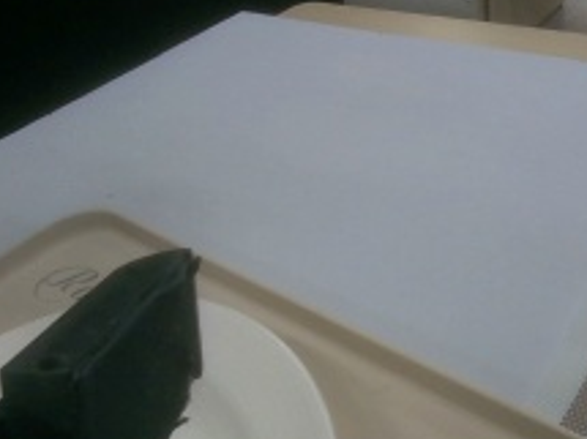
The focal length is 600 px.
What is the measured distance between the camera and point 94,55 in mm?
1024

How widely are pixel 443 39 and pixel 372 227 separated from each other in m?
0.278

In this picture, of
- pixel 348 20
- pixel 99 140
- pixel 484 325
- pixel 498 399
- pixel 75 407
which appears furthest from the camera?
pixel 348 20

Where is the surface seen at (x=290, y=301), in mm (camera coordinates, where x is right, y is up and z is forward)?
(0, -42, 302)

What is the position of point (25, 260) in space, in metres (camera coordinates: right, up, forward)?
(-0.163, -0.026, 0.391)

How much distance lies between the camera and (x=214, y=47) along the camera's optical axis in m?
0.614

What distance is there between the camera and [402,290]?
30.1 cm

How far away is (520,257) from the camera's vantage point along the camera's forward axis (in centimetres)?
29.9

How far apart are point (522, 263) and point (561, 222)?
39 millimetres

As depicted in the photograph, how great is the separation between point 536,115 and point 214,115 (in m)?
0.254

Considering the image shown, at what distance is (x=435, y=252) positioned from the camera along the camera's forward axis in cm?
31.7

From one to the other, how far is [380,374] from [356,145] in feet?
0.663

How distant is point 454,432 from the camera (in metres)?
0.228

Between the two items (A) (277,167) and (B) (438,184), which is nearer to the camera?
(B) (438,184)

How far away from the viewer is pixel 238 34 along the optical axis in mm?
632

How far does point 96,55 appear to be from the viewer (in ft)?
3.369

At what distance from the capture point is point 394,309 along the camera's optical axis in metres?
0.293

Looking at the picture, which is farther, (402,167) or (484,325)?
(402,167)

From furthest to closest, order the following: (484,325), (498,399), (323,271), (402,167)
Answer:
(402,167) → (323,271) → (484,325) → (498,399)

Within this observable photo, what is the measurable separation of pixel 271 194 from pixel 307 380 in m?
0.181

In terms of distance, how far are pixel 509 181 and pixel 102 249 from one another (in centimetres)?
25.5

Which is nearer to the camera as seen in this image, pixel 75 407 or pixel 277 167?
pixel 75 407

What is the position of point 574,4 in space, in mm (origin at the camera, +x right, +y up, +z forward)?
(1075, 826, 2167)
